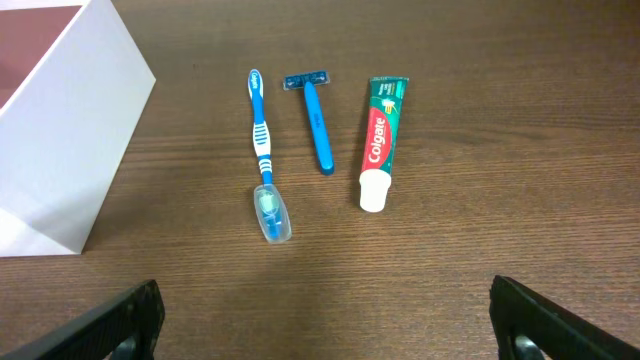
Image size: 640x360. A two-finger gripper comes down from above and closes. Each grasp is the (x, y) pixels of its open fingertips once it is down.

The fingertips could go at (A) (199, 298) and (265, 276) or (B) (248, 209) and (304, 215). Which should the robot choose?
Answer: B

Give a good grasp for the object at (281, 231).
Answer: [[244, 225], [302, 208]]

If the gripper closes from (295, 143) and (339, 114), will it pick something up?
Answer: Yes

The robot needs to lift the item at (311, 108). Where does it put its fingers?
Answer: [[298, 132], [337, 126]]

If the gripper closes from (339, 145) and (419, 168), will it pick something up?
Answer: Yes

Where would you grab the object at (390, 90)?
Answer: [[352, 132], [409, 141]]

